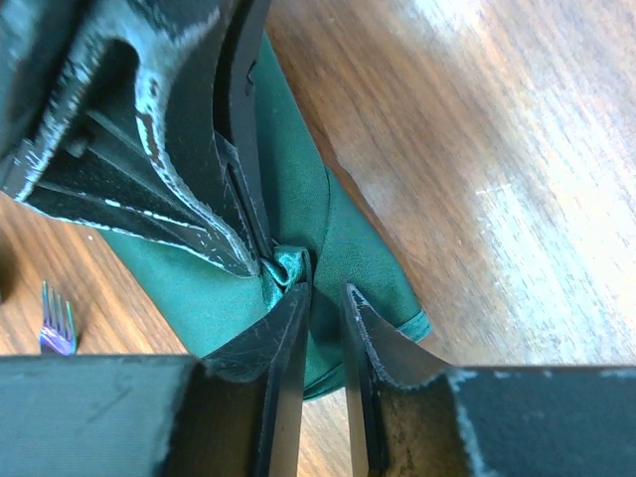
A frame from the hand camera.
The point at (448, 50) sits 136 millimeters from the camera.
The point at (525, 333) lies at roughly 146 millimeters from the camera.
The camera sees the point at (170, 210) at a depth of 118 millimeters.
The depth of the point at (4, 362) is 34 millimeters.
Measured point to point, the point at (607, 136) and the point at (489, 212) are 44 millimeters apart.
